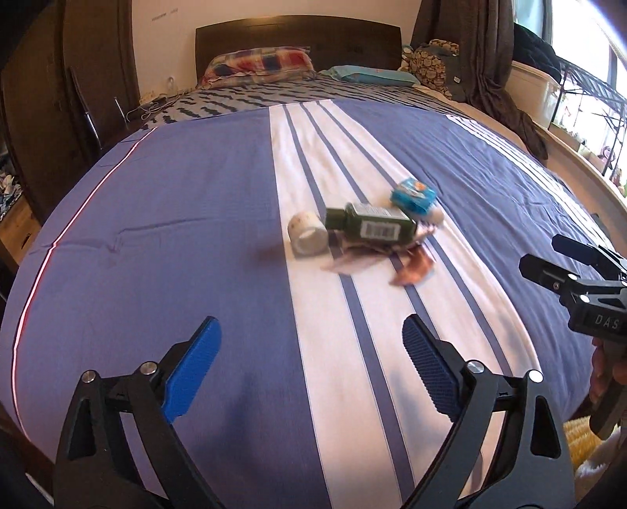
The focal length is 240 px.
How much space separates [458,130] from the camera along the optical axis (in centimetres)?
58.9

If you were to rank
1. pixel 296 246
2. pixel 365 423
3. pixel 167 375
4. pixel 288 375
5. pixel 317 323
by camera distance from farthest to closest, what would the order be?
1. pixel 296 246
2. pixel 317 323
3. pixel 288 375
4. pixel 365 423
5. pixel 167 375

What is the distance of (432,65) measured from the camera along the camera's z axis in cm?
108.6

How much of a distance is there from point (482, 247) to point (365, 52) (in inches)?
69.60

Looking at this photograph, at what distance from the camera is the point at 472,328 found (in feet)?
0.532

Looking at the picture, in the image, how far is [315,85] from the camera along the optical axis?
0.942 m

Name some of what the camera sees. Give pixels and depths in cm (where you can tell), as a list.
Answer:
- yellow rug (579, 438)
- wire rack (592, 85)
- bed (156, 234): 24.1 cm
- dark green bottle (372, 227): 20.6 cm
- blue snack wrapper (413, 194): 23.3 cm
- curtain (489, 58)

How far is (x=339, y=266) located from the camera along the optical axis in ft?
0.702

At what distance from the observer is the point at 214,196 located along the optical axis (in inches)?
11.47

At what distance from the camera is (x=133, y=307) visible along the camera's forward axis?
0.175 m

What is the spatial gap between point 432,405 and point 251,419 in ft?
0.396

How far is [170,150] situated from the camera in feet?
1.386

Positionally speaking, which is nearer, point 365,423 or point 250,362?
point 365,423

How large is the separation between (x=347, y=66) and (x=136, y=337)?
5.002 ft

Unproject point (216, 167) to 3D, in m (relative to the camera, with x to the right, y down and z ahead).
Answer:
(-0.158, -0.137, 0.351)

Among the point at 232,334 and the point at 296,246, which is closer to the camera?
the point at 232,334

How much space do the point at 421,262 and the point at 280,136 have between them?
37.4cm

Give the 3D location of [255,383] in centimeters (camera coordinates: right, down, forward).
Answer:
(-3.9, 8.8, 14.2)
